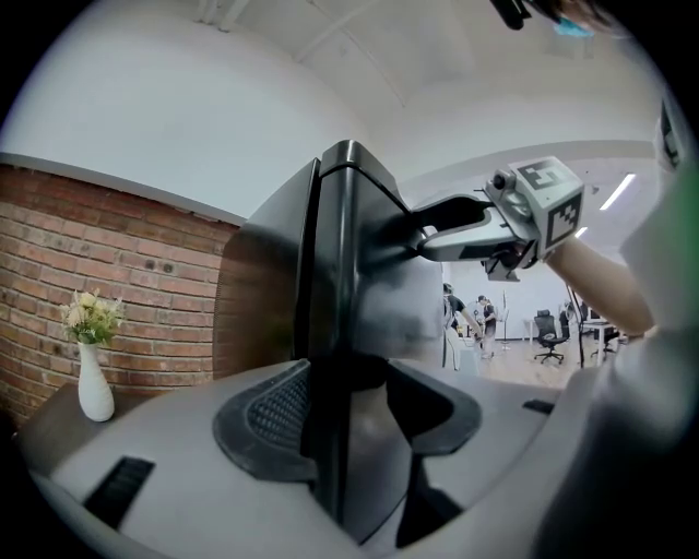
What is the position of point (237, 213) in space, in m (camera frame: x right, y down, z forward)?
(-0.433, -0.251, 0.542)

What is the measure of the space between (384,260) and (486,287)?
571.5cm

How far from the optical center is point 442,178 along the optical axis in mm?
1141

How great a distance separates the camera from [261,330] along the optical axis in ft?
0.44

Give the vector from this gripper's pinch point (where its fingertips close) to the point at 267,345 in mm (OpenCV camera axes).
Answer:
(-79, 5, 18)

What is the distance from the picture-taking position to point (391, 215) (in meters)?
0.14

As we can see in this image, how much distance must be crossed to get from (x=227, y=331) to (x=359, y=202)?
0.790 feet

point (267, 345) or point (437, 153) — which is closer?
point (267, 345)

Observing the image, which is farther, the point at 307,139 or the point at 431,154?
the point at 431,154

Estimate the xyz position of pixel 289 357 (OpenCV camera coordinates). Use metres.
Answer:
(-0.044, 0.059, 0.111)

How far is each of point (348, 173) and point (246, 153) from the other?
0.79 meters

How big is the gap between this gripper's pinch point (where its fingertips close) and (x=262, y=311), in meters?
0.09

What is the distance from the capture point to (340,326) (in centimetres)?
9.9

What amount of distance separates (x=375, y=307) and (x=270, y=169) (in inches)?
33.32

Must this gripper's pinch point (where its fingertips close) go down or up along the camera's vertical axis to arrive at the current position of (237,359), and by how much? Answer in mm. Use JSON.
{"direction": "down", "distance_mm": 43}

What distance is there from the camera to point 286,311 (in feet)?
0.39

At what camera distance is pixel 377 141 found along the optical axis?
1.46m

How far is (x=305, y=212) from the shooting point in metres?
0.12

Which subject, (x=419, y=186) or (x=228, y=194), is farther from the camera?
(x=419, y=186)

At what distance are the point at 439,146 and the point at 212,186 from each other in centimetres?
156.1

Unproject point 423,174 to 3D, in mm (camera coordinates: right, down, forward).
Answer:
(589, -839, 1134)

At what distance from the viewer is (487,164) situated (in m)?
0.88

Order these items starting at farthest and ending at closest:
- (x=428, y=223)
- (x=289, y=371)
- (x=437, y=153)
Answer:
(x=437, y=153), (x=428, y=223), (x=289, y=371)

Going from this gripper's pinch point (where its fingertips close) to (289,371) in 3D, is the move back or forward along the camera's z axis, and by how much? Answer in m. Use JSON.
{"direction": "back", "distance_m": 0.023}

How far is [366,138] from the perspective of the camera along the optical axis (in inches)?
57.65

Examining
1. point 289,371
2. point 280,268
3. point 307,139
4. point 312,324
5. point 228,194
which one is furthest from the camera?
point 307,139

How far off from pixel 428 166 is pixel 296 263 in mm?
1488
